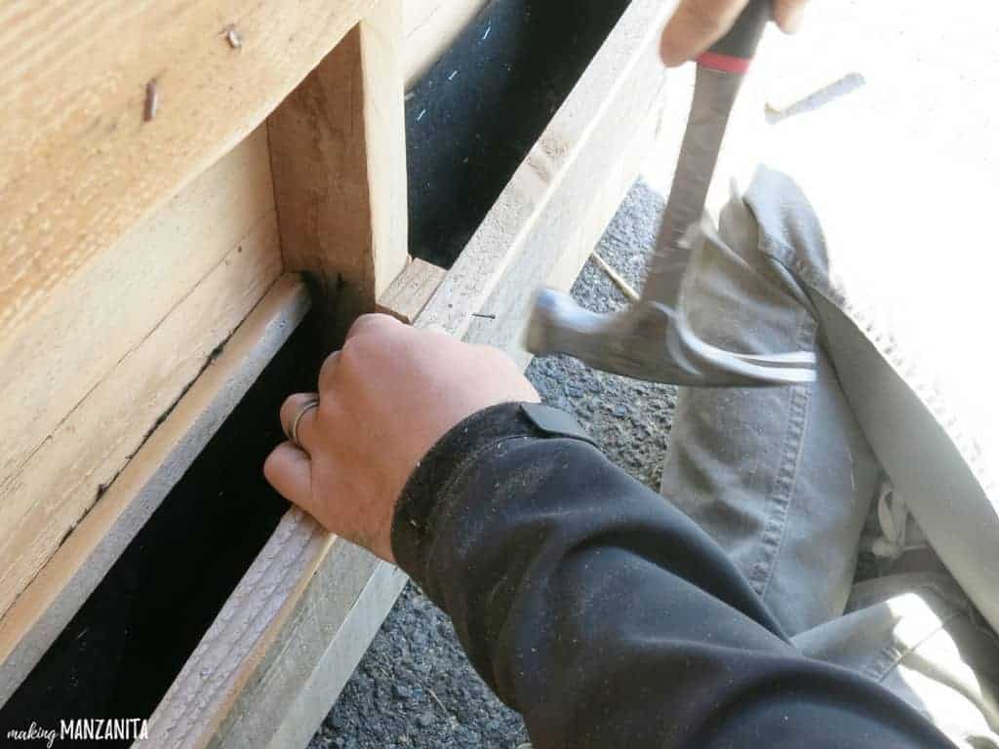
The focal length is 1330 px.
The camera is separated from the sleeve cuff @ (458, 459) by 58.3 cm.
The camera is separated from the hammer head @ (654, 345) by 70.4 cm.
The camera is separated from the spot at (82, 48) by 38.8 cm.
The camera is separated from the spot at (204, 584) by 74.0 cm.
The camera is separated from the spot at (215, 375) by 66.2 cm.
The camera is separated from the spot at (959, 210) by 91.2 cm.
